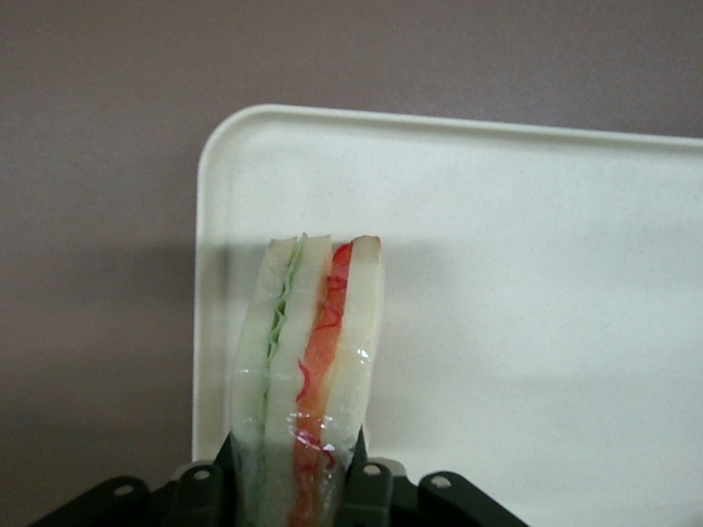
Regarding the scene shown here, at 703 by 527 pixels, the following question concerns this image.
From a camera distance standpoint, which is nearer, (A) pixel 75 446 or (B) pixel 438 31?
(B) pixel 438 31

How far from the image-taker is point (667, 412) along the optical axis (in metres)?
0.209

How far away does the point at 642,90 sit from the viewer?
0.190 meters

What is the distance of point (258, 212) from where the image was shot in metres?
0.204

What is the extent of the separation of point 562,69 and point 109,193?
0.223m

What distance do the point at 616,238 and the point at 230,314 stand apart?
0.621ft

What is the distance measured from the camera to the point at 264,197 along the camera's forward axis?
20.3 centimetres

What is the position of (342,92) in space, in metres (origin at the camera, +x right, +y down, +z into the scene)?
(-0.006, -0.082, 0.198)

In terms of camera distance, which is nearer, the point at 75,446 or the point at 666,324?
the point at 666,324

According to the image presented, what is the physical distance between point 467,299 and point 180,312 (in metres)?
0.144

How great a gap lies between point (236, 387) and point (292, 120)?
0.408 ft

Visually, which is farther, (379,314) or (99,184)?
(99,184)

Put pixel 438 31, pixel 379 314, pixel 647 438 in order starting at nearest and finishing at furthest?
pixel 379 314 < pixel 438 31 < pixel 647 438

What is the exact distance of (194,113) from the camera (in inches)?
7.98

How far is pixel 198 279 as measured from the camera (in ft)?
0.675

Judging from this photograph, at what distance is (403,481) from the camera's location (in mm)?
117

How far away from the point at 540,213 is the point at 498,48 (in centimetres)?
7.7

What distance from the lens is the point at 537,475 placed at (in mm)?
218

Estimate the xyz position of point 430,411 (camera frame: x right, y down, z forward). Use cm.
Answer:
(3.8, 7.2, 21.5)

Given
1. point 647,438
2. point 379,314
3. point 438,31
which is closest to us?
point 379,314

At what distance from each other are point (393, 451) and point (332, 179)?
0.142m

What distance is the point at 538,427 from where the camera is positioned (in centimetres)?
21.4

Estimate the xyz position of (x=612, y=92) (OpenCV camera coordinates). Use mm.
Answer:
(116, -79, 191)
